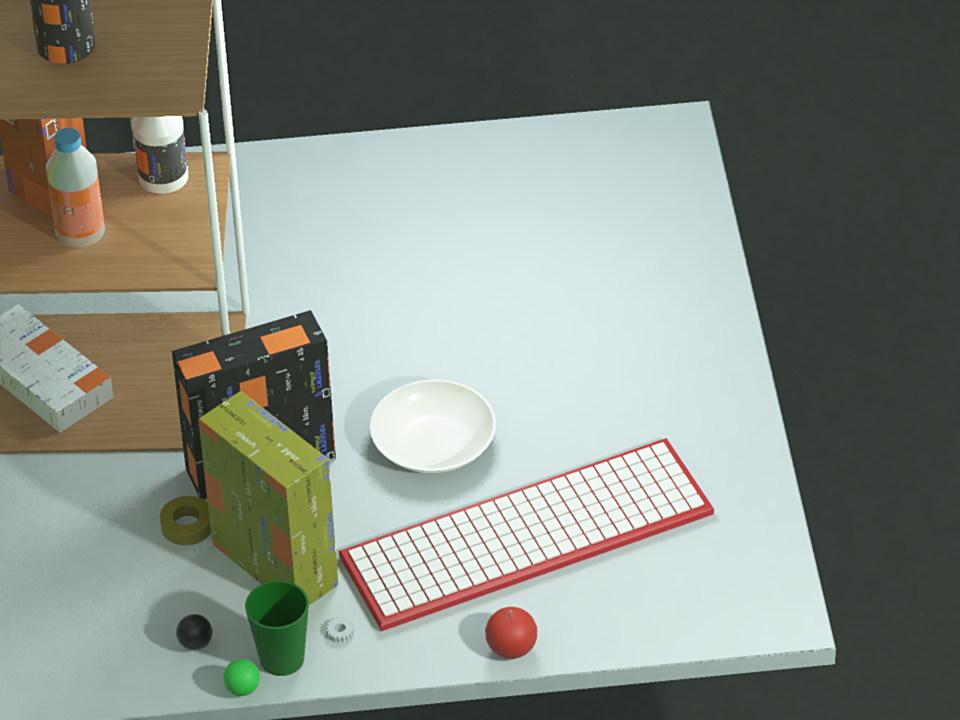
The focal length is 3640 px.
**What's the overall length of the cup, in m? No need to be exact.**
0.1 meters

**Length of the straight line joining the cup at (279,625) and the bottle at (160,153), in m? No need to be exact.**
0.6 meters

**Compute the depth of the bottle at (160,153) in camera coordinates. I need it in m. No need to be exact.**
4.3 meters

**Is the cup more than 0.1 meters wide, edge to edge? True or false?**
false

